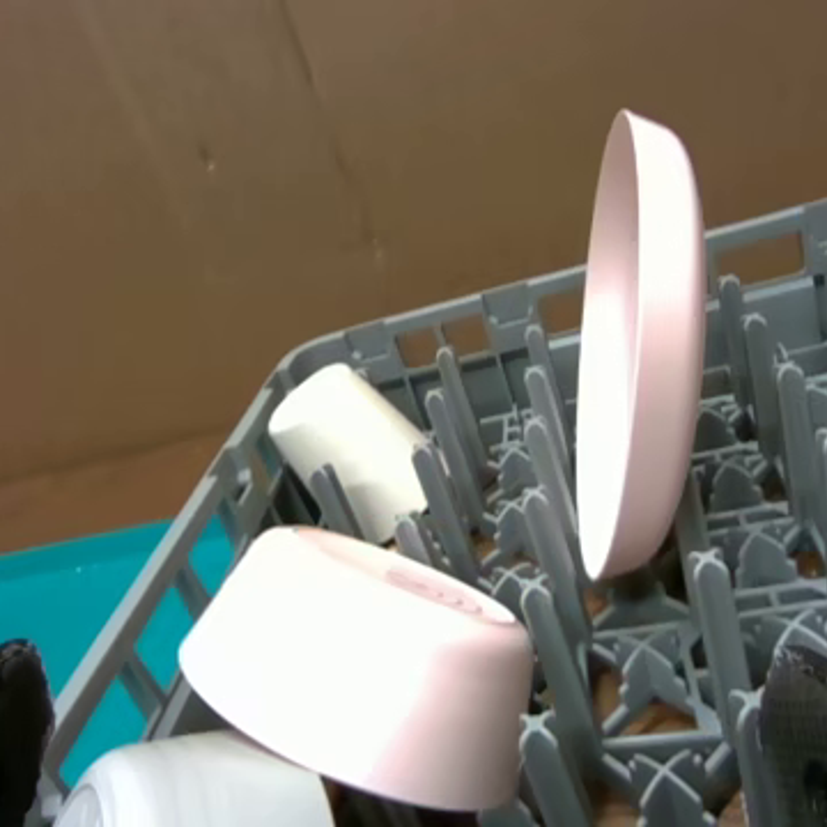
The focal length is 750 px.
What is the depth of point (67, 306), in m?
0.670
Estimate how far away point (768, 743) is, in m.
0.094
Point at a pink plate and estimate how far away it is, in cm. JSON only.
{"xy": [646, 244], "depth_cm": 21.7}
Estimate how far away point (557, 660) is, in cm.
24.1
